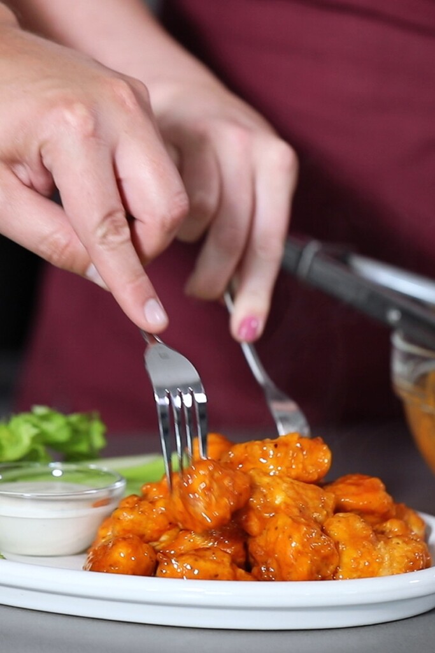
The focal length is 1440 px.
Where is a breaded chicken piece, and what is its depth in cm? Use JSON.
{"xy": [283, 456], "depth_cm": 65.2}
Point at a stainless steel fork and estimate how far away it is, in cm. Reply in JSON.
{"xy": [176, 402], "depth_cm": 63.7}
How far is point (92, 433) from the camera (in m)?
0.83
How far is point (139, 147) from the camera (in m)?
0.64
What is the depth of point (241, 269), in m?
0.85
